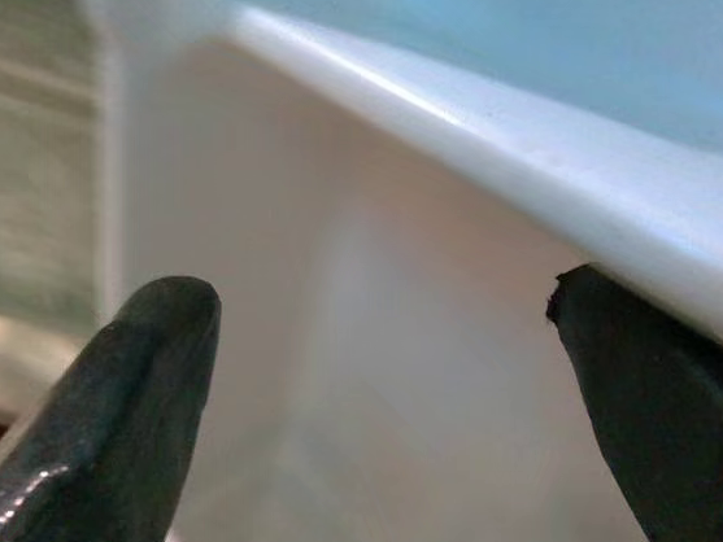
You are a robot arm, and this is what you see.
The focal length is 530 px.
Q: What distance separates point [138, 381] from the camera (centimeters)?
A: 6.4 centimeters
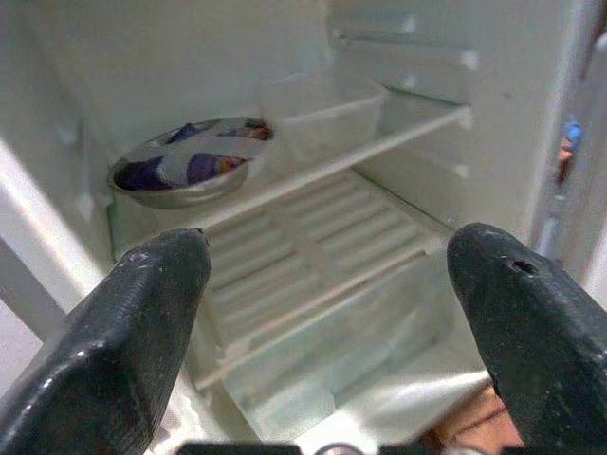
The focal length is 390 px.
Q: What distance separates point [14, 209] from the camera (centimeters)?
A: 19.2 centimeters
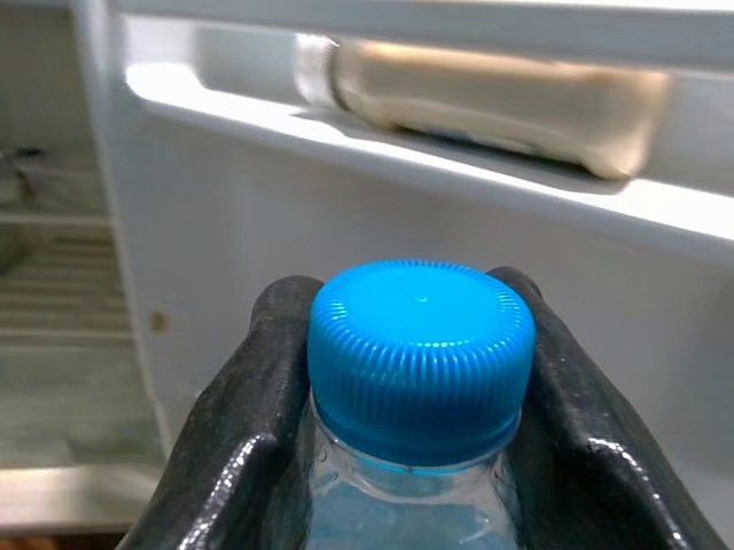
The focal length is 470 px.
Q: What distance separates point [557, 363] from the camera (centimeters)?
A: 6.6 centimeters
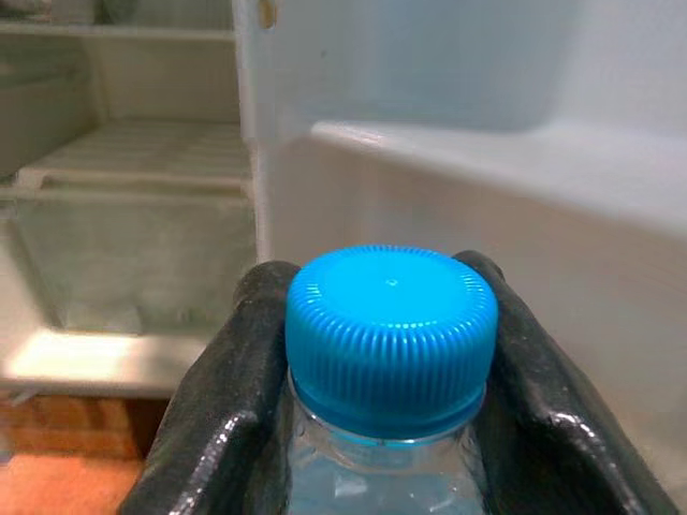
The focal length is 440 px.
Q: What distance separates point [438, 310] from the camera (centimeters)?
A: 6.1 centimeters
